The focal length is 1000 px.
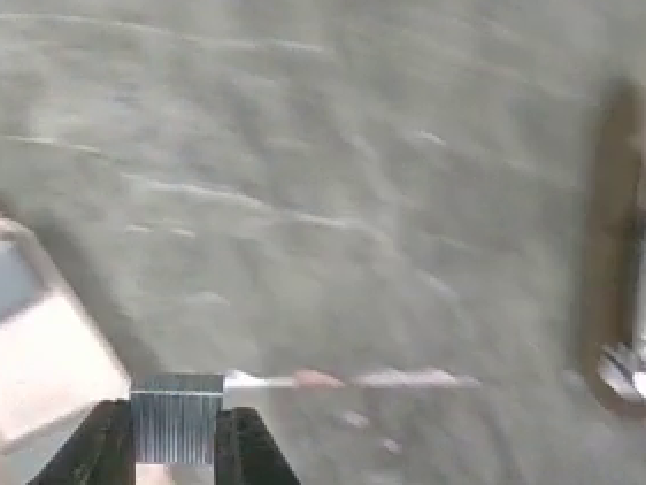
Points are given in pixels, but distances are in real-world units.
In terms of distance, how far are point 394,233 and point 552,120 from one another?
0.036 m

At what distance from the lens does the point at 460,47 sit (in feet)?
0.619

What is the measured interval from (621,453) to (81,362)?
0.367 ft

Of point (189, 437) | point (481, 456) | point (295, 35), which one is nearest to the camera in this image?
point (189, 437)

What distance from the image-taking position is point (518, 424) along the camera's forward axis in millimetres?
207

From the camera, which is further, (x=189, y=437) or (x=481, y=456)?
(x=481, y=456)

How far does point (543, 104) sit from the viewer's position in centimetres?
19.1

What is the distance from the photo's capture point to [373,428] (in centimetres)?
20.7

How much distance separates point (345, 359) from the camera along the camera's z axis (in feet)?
0.666

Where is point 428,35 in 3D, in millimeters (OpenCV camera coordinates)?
(19, -38, 188)

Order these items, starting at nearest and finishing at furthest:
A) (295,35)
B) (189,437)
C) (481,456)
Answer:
(189,437) → (295,35) → (481,456)

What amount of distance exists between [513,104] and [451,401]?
0.197ft

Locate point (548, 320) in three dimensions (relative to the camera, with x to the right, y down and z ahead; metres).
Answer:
(0.044, 0.016, 0.202)

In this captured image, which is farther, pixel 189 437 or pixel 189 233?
pixel 189 233

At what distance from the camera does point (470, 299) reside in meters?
0.200

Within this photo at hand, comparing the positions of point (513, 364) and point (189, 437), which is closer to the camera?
point (189, 437)

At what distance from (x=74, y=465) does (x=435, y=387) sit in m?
0.107

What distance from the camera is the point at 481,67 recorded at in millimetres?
189

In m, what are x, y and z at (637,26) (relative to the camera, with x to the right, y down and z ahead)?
(0.056, -0.039, 0.189)

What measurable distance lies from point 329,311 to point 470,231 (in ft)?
0.103

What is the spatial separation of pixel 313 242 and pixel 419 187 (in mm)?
23

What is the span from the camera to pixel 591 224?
0.193 meters

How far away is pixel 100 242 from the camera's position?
19.6 centimetres
